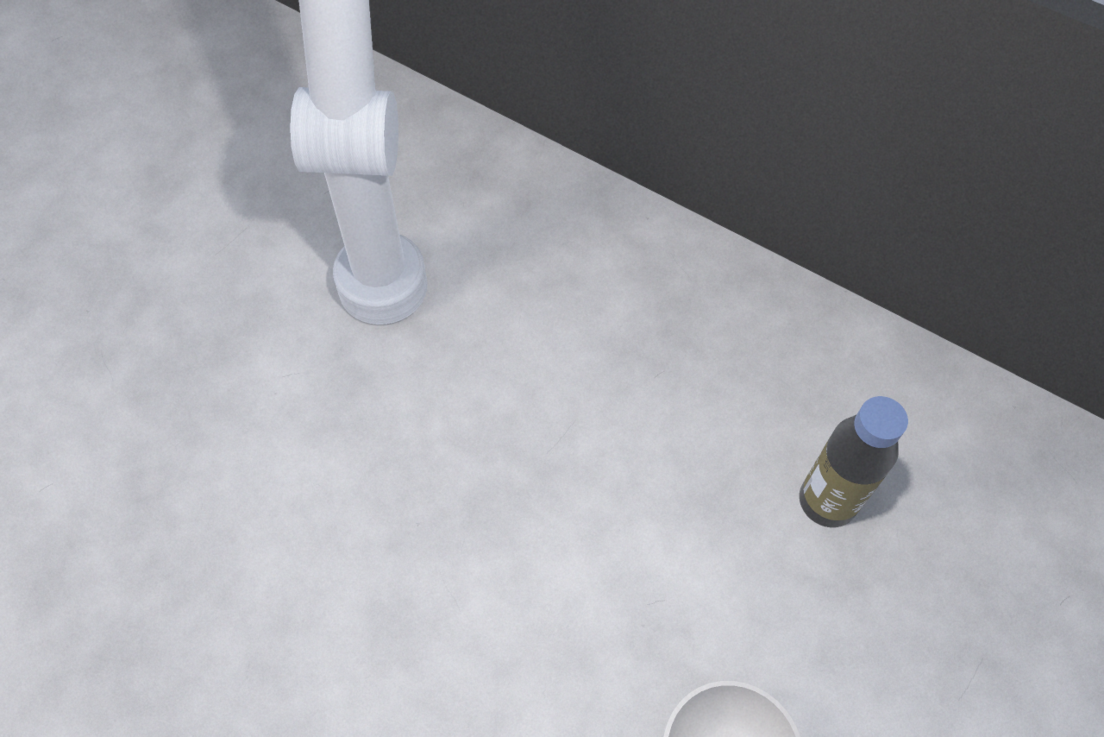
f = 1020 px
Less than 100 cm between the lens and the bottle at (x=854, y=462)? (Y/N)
Y.
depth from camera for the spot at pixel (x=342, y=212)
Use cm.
72.7 cm.
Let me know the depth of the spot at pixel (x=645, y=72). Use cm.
79.0 cm.
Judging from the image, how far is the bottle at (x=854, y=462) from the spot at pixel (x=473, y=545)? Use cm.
27.2 cm.
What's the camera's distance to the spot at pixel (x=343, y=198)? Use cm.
71.0 cm.
